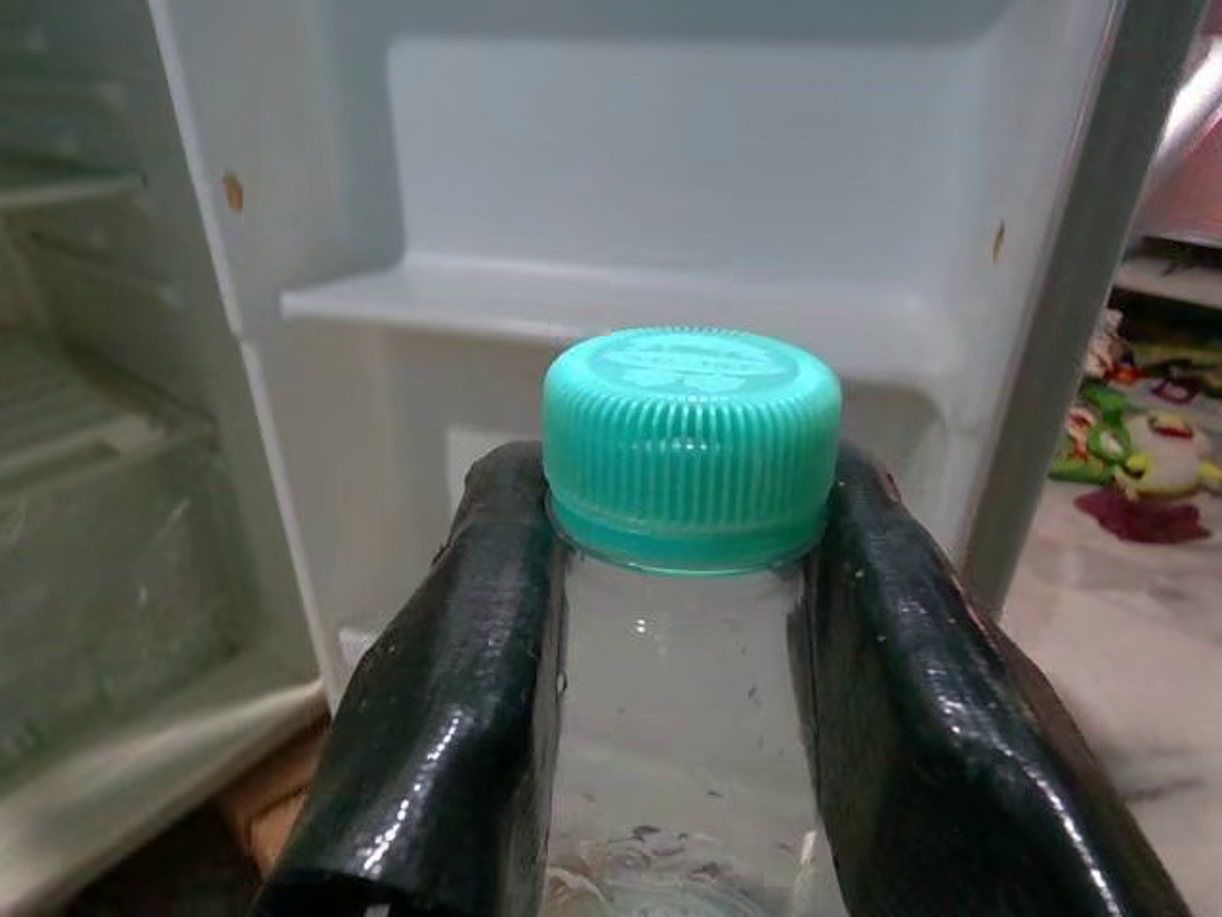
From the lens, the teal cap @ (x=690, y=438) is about 6.7 cm away.
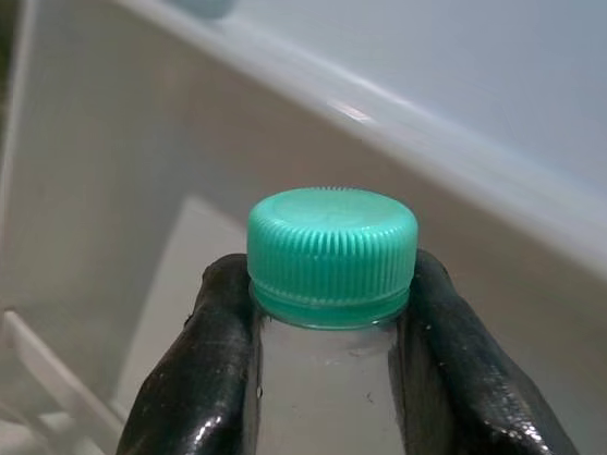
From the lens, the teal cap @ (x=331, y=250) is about 6.6 cm away.
